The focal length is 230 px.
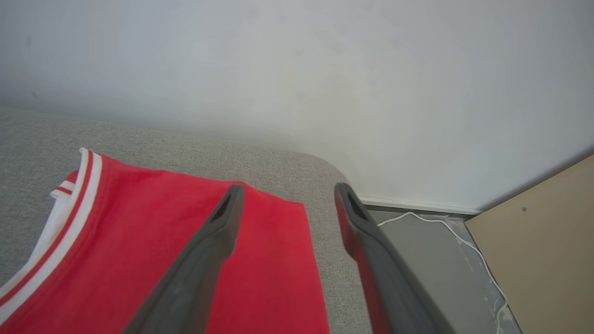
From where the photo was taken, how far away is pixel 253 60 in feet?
1.125

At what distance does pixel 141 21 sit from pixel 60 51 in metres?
0.121

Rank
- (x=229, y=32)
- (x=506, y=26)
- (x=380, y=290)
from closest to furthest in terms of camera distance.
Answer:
1. (x=380, y=290)
2. (x=229, y=32)
3. (x=506, y=26)

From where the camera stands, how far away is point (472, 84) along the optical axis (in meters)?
0.439

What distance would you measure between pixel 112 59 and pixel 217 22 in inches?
6.12

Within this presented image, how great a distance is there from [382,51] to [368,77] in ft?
0.160

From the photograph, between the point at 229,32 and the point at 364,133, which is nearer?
the point at 229,32

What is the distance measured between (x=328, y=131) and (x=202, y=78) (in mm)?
268

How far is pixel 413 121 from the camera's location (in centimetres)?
50.6

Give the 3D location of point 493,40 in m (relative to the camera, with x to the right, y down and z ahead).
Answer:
(0.333, -0.213, 0.368)

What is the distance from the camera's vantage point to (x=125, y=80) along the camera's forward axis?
1.084 ft

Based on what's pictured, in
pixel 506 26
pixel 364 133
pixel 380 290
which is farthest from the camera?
pixel 364 133

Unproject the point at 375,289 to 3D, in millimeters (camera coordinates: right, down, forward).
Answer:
(22, 35, 64)

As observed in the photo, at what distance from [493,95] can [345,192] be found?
0.562 meters

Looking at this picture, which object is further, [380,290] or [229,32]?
[229,32]

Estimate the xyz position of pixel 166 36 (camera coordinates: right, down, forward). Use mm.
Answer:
(-171, -171, 294)

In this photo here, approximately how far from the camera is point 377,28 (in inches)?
13.07

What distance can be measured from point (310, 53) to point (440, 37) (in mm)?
211

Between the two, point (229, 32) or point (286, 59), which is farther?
point (286, 59)

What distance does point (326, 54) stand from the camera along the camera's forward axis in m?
0.355

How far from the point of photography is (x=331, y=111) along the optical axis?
1.491 feet

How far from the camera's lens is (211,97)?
38.2cm

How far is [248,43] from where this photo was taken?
321mm
